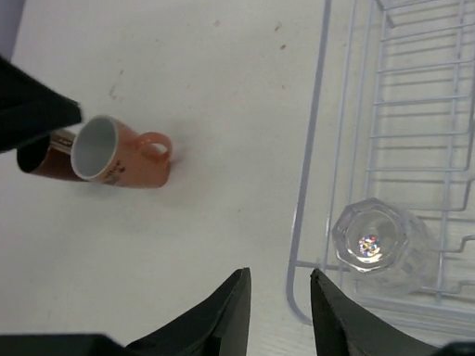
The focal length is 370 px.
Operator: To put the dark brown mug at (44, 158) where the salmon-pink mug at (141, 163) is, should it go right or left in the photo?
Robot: right
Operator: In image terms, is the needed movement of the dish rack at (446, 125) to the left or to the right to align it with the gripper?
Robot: left
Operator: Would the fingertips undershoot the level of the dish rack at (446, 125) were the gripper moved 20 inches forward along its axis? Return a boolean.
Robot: false
